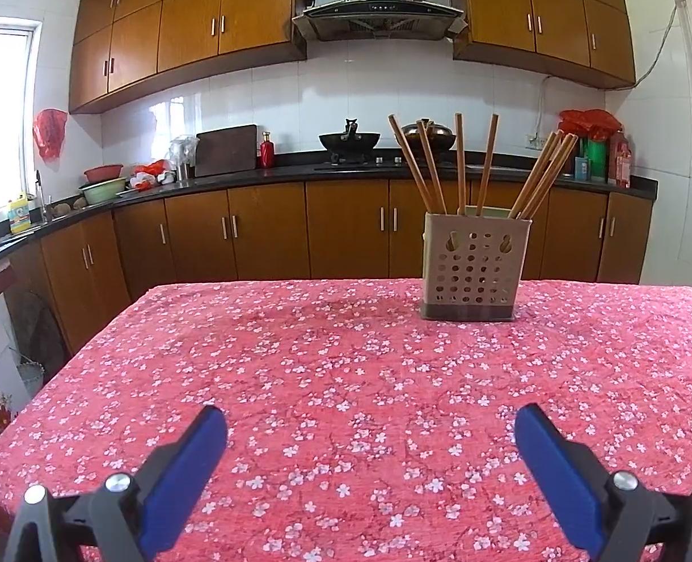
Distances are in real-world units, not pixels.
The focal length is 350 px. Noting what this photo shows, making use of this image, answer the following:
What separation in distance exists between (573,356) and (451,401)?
179mm

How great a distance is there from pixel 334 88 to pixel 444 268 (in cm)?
188.0

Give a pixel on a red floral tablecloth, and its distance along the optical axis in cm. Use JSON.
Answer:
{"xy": [363, 385], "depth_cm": 32.7}

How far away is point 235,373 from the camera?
349 millimetres

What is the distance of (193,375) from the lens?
0.34m

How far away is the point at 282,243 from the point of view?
1656mm

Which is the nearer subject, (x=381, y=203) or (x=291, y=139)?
(x=381, y=203)

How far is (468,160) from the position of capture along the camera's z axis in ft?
6.46

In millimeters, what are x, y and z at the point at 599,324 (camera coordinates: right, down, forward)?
(372, 56, 411)

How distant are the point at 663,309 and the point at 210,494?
73.7cm

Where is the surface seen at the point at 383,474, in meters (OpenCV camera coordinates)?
(0.026, 0.139, 0.222)

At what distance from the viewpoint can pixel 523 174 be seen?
4.883ft

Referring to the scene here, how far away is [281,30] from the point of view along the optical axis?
145.5 cm

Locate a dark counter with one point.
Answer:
(239, 175)

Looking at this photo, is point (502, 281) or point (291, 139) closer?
point (502, 281)

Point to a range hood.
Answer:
(377, 11)

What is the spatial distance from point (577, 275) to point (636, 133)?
1.07 metres

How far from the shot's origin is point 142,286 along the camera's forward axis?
5.878 ft

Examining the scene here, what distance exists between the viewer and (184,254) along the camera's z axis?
170.3 centimetres

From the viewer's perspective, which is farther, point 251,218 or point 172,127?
point 172,127

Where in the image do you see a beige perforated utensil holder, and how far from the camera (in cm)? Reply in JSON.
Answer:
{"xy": [469, 267], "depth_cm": 42.2}
